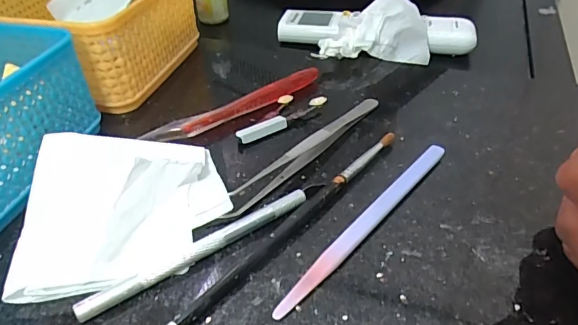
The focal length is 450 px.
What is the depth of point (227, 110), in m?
0.290
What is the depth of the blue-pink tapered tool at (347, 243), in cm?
22.1
